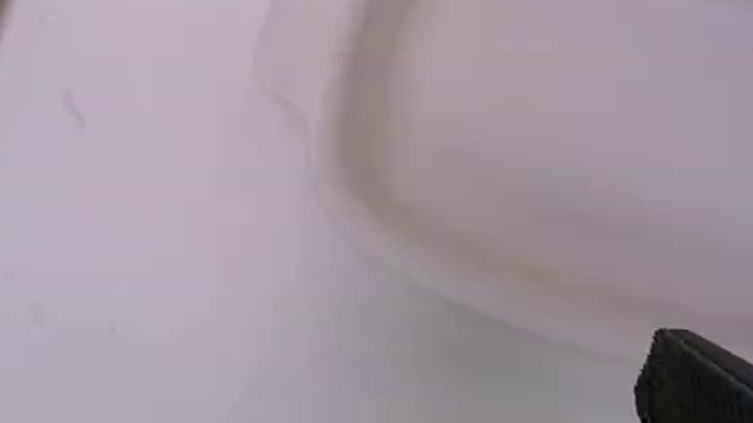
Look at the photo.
Question: Operator question: is the shallow white dish seen at (x=580, y=92) on the right of the gripper? (yes/no)
Answer: Yes.

Question: Guess how far the shallow white dish seen at (x=580, y=92) is from the lens. Roughly is fine. Tell me briefly.
Answer: I'd estimate 25 cm.

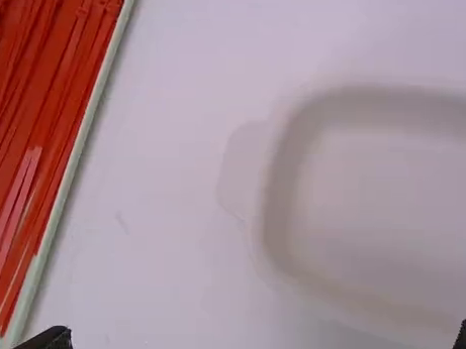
Question: Operator question: is the shallow white dish seen at (x=416, y=211) on the right of the gripper? (yes/no)
Answer: Yes.

Question: Guess how far the shallow white dish seen at (x=416, y=211) is from the lens. Roughly is fine. Tell me briefly.
Answer: I'd estimate 25 cm.

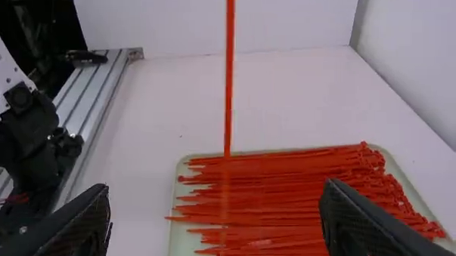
Question: Operator question: is the beige tray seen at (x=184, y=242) on the right of the gripper? (yes/no)
Answer: No.

Question: Guess how far the beige tray is from the lens. Roughly is fine. Tell me briefly.
Answer: I'd estimate 41 cm.

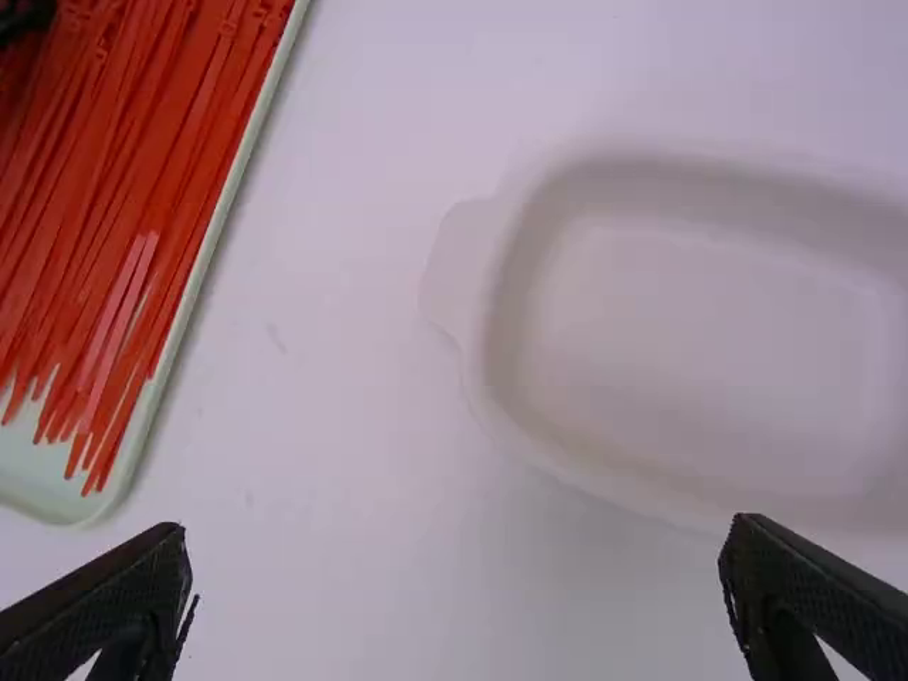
Question: Operator question: is the shallow white dish seen at (x=676, y=322) on the right of the gripper? (yes/no)
Answer: Yes.

Question: Guess how far the shallow white dish seen at (x=676, y=322) is from the lens. Roughly is fine. Tell me briefly.
Answer: I'd estimate 25 cm.

